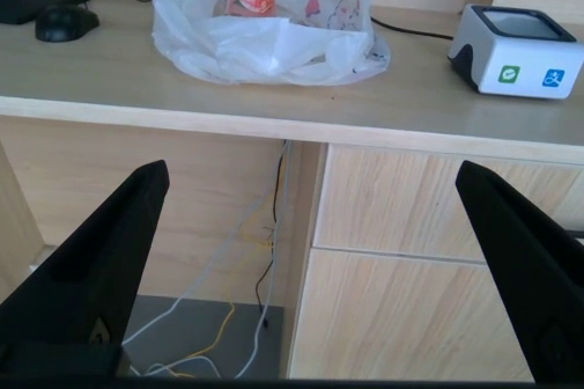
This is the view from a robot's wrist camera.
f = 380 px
As a diptych made by cutting this image in two, which panel omits the mouse, right or left?
[A] right
[B] left
-> A
Suppose the right side of the image were blacked out. Would the mouse be hidden?
[A] yes
[B] no
-> B
